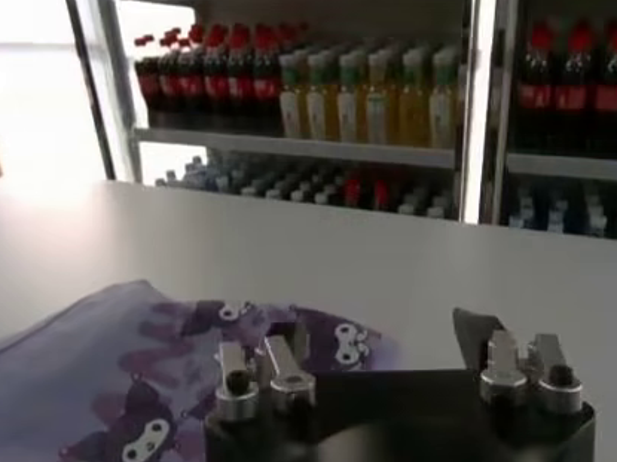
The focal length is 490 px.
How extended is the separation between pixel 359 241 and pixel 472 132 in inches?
19.39

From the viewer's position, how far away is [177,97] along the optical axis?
1.33 metres

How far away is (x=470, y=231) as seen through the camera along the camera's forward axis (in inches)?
20.70

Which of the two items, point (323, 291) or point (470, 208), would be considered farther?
point (470, 208)

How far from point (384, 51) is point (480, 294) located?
83.3 cm

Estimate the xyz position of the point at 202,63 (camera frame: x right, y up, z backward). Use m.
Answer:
(-0.258, 0.418, -1.258)

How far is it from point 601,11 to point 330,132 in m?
0.70

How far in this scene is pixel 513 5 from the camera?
865 millimetres

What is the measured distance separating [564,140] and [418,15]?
1.838 feet

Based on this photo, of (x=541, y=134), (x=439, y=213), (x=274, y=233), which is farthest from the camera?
(x=439, y=213)

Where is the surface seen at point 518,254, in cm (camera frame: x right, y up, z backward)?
(21.0, -2.4, -47.2)

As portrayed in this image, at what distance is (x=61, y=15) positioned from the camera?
225.8 centimetres

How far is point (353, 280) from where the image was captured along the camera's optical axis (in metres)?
0.46

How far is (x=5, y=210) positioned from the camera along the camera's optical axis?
69.9 centimetres

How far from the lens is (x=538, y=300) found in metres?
0.40

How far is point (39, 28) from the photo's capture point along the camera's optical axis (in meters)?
2.34

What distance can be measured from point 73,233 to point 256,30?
865 mm

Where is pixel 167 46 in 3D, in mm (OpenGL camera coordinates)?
(-360, 478, -1320)

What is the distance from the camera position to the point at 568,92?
90.2cm

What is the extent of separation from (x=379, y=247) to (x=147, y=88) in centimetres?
105.6

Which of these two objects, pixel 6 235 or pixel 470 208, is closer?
pixel 6 235

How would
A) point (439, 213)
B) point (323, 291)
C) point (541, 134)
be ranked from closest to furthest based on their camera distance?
point (323, 291) < point (541, 134) < point (439, 213)

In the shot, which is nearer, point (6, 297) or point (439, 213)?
point (6, 297)
